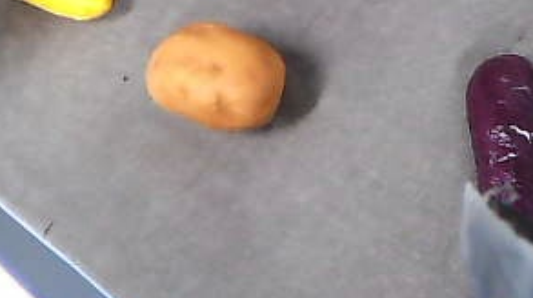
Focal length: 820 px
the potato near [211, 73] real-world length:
8.4 cm
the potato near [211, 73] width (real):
6.0 cm
